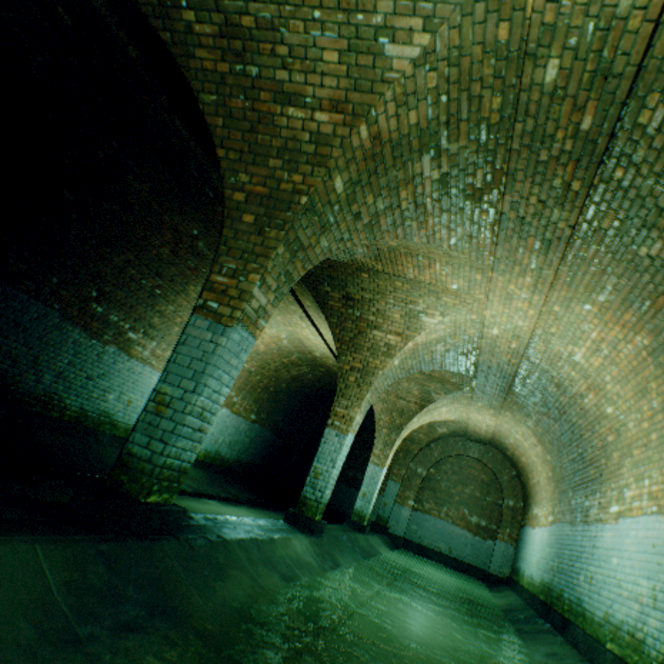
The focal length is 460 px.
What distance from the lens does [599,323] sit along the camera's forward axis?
5.93m

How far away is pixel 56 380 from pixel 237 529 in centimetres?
513

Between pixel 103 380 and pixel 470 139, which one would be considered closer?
pixel 470 139

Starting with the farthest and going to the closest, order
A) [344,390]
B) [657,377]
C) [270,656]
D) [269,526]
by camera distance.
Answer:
[344,390], [269,526], [657,377], [270,656]

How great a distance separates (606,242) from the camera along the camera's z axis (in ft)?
15.6

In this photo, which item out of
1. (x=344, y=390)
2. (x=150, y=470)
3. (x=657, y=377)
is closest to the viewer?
(x=150, y=470)

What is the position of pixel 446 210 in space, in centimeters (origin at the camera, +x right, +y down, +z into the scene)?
(136, -143, 527)

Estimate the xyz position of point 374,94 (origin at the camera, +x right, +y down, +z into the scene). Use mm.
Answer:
(378, -1998, 3856)

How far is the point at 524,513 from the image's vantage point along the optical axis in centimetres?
1524

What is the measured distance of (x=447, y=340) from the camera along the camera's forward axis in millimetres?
8792

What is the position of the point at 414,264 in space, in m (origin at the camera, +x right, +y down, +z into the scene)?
(1.33, -1.06, 7.10)

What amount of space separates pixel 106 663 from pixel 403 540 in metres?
15.8

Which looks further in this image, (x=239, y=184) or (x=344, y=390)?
(x=344, y=390)

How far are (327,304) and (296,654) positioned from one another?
6.13 m

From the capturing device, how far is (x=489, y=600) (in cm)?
1093

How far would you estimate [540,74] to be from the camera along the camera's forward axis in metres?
3.45

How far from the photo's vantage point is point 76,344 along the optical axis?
896cm

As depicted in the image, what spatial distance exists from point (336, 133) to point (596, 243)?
10.3 ft

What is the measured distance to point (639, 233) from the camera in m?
4.33

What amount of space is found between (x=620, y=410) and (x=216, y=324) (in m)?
5.91

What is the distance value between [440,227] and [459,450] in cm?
1361

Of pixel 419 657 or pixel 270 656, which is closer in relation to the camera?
pixel 270 656

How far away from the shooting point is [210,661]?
284 centimetres
